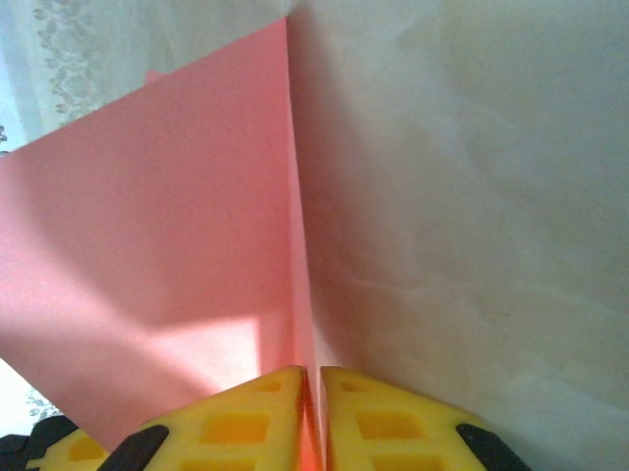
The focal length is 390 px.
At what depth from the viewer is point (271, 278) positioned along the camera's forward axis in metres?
0.10

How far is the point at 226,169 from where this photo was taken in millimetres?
93

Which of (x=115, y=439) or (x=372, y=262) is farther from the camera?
(x=115, y=439)

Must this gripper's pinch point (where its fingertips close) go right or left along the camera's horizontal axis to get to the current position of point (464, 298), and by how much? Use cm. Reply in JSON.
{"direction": "right", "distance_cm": 2.4}

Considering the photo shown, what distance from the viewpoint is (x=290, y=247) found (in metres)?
0.10

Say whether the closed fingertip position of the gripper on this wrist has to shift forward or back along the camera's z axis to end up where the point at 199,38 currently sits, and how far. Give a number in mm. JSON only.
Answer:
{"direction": "forward", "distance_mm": 20}

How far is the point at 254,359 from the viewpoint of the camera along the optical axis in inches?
4.22

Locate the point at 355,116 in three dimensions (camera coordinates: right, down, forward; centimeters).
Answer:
(0.8, -2.3, 7.3)

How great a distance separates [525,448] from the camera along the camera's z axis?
0.201ft

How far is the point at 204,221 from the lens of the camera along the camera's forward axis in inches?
3.86

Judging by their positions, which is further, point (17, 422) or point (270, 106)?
point (17, 422)

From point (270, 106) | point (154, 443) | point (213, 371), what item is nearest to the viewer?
point (154, 443)

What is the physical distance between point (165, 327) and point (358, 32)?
8.9 cm

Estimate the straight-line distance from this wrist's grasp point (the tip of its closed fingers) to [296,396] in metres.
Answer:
0.02

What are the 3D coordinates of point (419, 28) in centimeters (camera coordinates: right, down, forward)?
(1.6, -3.2, 5.9)

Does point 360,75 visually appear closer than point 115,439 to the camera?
Yes

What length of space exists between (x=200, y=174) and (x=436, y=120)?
5.8 cm

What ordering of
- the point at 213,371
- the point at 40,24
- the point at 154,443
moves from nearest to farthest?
the point at 154,443, the point at 213,371, the point at 40,24

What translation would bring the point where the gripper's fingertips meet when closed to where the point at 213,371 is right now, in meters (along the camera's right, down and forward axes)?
(-0.030, 0.003, 0.018)

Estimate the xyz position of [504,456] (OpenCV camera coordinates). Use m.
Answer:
(0.027, 0.031, 0.055)

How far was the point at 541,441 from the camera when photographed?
5.9 cm

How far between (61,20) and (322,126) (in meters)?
0.58

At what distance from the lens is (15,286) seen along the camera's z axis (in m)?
0.11

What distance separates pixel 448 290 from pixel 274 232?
0.05 meters

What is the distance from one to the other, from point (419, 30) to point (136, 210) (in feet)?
0.26

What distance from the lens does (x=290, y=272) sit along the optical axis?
0.323ft

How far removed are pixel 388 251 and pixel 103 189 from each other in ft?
0.24
